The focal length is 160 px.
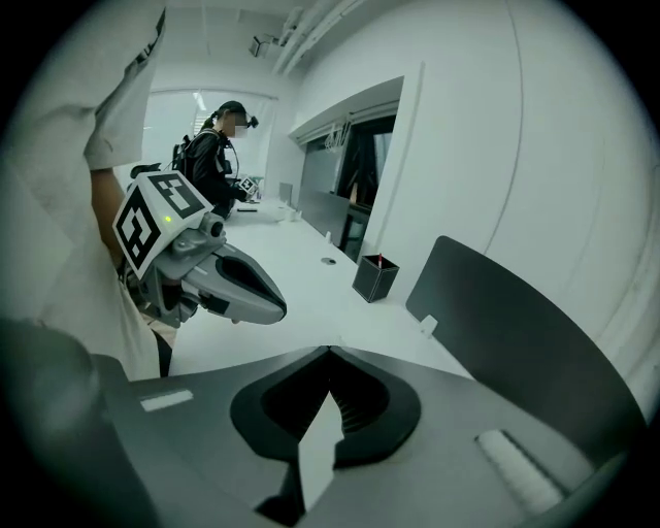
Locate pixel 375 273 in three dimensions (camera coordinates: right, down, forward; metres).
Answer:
(0.120, 0.024, 0.410)

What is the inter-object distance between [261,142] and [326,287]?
99.01 inches

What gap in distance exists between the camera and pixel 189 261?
10.9cm

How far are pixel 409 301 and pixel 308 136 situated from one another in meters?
2.031

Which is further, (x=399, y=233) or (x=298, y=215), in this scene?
(x=298, y=215)

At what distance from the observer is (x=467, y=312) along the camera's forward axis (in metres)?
0.268

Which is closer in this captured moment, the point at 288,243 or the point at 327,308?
the point at 327,308

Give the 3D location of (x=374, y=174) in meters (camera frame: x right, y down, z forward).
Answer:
(0.395, -0.817, 1.275)

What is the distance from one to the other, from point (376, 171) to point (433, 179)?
2.950ft

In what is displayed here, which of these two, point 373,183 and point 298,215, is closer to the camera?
point 298,215

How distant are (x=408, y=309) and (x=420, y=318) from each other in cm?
4.1

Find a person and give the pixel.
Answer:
[216,165]

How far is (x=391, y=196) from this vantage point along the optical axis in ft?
2.150

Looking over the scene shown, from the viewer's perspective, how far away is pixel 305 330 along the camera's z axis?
318 millimetres

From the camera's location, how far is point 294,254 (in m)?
0.618

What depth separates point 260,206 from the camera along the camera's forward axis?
4.221 feet

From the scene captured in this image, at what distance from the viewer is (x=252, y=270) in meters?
0.171

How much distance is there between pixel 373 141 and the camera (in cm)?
111.8
